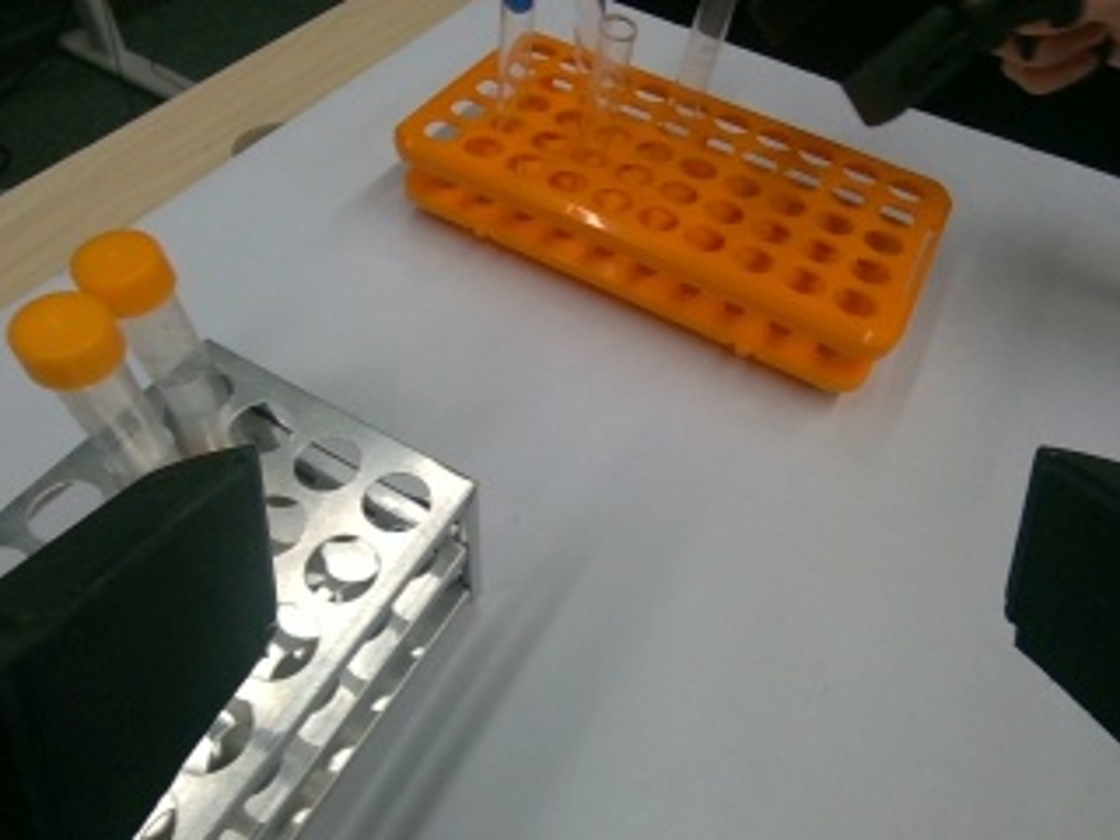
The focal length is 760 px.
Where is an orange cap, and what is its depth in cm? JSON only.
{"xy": [68, 344], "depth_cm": 16.5}
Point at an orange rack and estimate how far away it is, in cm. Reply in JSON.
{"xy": [733, 222], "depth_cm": 34.4}
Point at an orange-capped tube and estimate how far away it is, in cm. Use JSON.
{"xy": [120, 264], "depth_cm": 17.9}
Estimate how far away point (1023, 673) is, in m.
0.272
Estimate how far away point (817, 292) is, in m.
0.318
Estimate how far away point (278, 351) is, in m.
0.328
